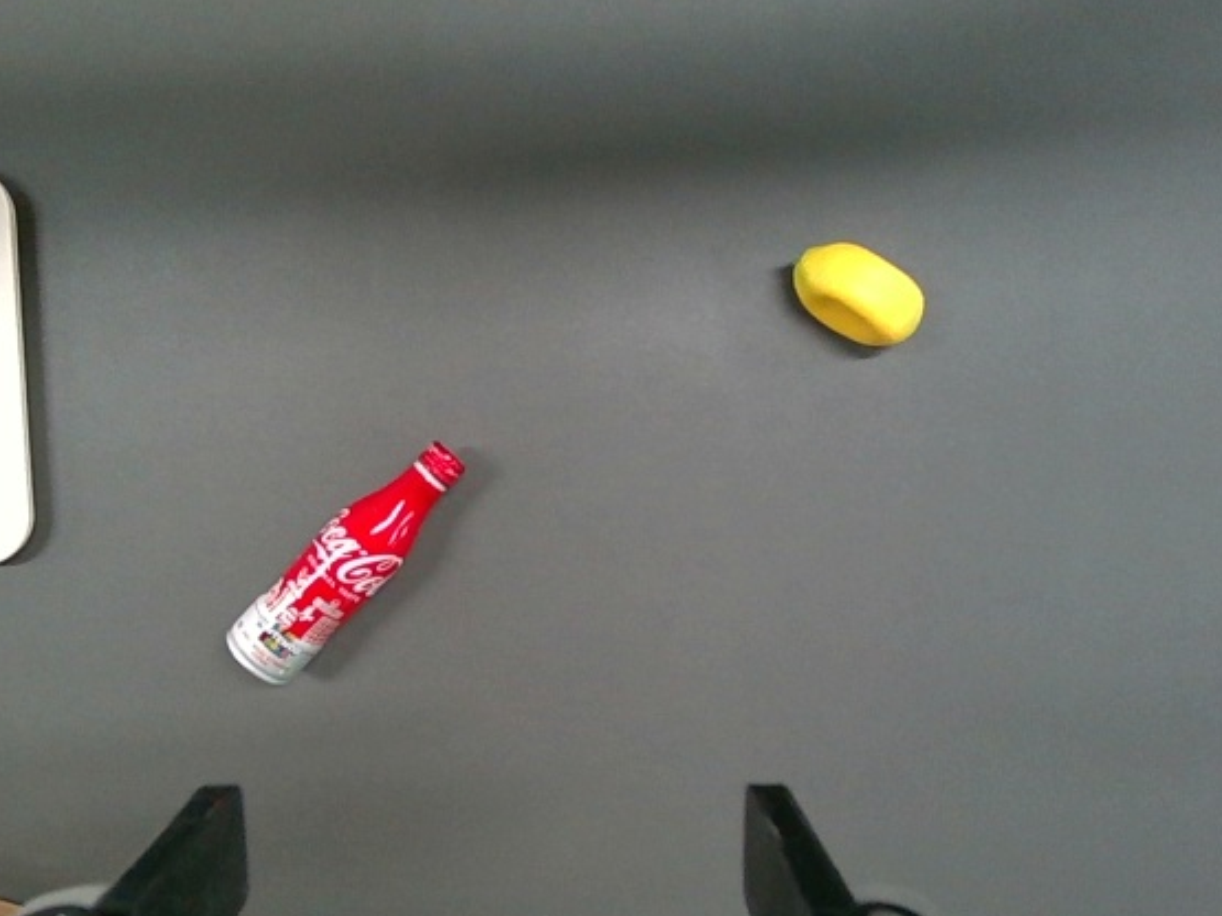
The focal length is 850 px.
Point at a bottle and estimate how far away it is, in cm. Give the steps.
Position in the image: (359, 551)
Edge pixels: (245, 668), (452, 454)
Apparent size = √((452 − 245)² + (668 − 454)²) = 298 px
Real size ≈ 19.1 cm
Distance from the camera = focal length × real size / apparent size = 850 × 19.1 / 298 = 54.5 cm
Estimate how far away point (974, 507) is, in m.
0.581
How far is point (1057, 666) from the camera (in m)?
0.586
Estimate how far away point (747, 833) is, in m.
0.135
